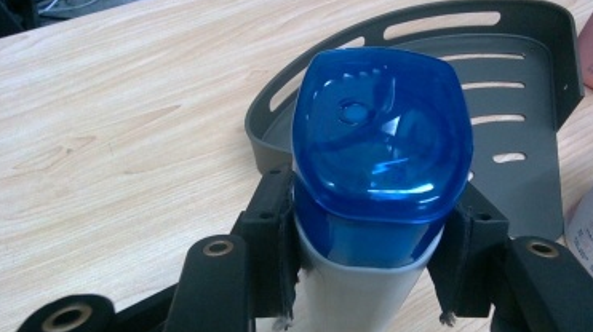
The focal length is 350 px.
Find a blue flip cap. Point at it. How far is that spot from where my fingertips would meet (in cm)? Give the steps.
Where the fingertips would meet: at (357, 203), depth ≈ 11.4 cm
Blue flip cap: at (382, 144), depth ≈ 7.4 cm
Ahead = object depth − fingertip depth = 7.4 − 11.4 = -4.0 cm
Right of the fingertips ≈ 0.2 cm
Down from the fingertips ≈ -1.5 cm
Straight-line distance = √(ahead² + right² + down²) = √((-4.0)² + 0.2² + (-1.5)²) = 4.3 cm
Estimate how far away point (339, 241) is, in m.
0.077
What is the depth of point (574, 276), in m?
0.062
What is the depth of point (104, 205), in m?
0.250
